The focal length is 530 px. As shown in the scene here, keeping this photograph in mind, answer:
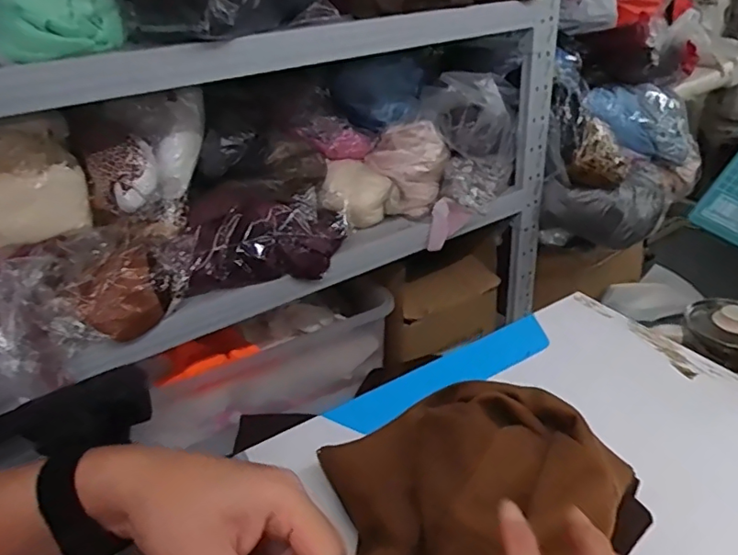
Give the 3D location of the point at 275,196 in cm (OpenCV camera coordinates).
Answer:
(-20.0, -17.4, 114.4)

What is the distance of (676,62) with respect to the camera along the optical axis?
160.7 centimetres

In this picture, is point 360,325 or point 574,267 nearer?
point 360,325

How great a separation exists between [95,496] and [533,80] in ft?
4.204

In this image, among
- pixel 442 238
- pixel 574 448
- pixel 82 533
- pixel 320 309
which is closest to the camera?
pixel 82 533

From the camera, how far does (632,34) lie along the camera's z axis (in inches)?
57.06

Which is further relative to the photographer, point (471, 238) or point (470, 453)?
point (471, 238)

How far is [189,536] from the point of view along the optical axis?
0.857 feet

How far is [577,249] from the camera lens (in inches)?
63.16

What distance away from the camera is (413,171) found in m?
1.247

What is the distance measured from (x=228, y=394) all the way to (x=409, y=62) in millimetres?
914

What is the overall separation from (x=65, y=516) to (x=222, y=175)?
922 mm

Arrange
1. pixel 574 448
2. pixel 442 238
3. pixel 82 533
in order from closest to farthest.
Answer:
pixel 82 533 < pixel 574 448 < pixel 442 238

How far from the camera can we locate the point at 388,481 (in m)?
0.455

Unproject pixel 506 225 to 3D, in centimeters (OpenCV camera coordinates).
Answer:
(38.3, -14.5, 149.1)

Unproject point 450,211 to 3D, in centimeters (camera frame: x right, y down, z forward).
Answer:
(19.5, -15.7, 128.1)

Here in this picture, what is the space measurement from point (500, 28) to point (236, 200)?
0.692 m

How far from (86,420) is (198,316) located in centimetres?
74.7

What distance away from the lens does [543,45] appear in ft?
4.115

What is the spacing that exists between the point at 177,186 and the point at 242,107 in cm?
22.1

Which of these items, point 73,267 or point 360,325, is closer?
point 73,267

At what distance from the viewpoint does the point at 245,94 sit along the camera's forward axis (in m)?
1.098

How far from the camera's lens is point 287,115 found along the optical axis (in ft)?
3.585
